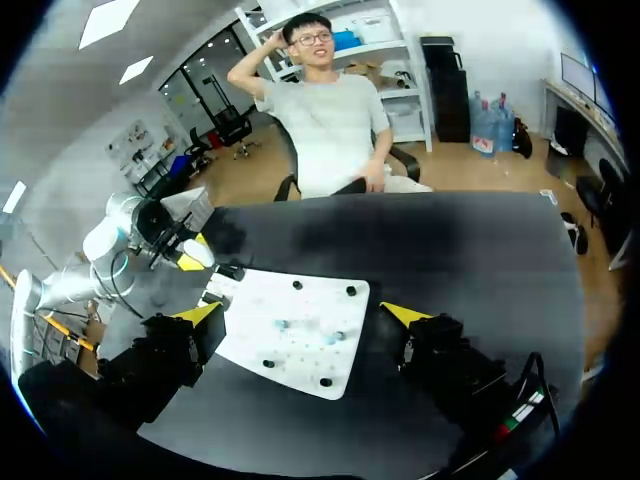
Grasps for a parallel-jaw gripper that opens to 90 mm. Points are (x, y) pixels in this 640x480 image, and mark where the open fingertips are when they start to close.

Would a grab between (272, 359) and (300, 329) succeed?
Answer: No

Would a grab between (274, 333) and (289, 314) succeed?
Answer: Yes

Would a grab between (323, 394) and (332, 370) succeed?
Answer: Yes

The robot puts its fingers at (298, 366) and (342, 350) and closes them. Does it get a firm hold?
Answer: No

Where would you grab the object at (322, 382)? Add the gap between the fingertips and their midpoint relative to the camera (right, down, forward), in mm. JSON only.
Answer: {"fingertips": [[321, 394], [331, 370]], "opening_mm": 33, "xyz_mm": [21, 170, 197]}

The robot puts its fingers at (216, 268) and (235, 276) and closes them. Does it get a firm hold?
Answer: No

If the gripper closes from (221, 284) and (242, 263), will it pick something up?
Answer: Yes

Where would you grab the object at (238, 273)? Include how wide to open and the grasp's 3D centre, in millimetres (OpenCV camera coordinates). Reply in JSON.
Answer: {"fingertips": [[227, 284], [237, 264]], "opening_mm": 42, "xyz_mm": [-138, 75, 362]}

